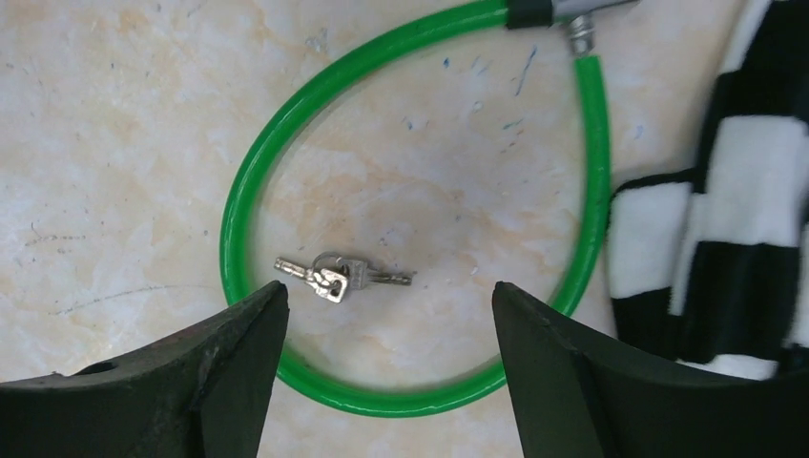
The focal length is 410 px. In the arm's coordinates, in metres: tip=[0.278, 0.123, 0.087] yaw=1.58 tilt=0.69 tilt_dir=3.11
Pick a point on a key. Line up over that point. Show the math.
Key: at (363, 276)
Spot straight below the gripper: (391, 246)
Offset right in the picture ≈ -0.015 m
Offset up in the picture ≈ -0.017 m
Picture right, in the arm's axes = (cos(yaw), sin(yaw)) = (cos(1.58), sin(1.58)) = (-0.009, 1.000)
Picture up, in the arm's axes = (-sin(yaw), cos(yaw)) = (-1.000, -0.009)
Move = offset right × picture right + offset up × picture up = -0.015 × (-0.009, 1.000) + (-0.017) × (-1.000, -0.009) = (0.017, -0.015) m
Target = tip + move = (0.278, 0.123) + (0.017, -0.015) = (0.295, 0.108) m
Length of the move = √(0.017² + (-0.015)²) = 0.023 m
Lined up already (within 0.02 m)? 0.023 ≥ 0.02, so no
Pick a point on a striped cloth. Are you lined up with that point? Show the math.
Striped cloth: at (709, 238)
Spot straight below the gripper: (391, 246)
Offset right in the picture ≈ 0.145 m
Offset up in the picture ≈ 0.012 m
Picture right, in the arm's axes = (cos(yaw), sin(yaw)) = (cos(1.58), sin(1.58)) = (-0.009, 1.000)
Picture up, in the arm's axes = (-sin(yaw), cos(yaw)) = (-1.000, -0.009)
Move = offset right × picture right + offset up × picture up = 0.145 × (-0.009, 1.000) + 0.012 × (-1.000, -0.009) = (-0.013, 0.145) m
Target = tip + move = (0.278, 0.123) + (-0.013, 0.145) = (0.265, 0.268) m
Length of the move = √((-0.013)² + 0.145²) = 0.146 m
Lined up (within 0.02 m)? 0.146 ≥ 0.02, so no
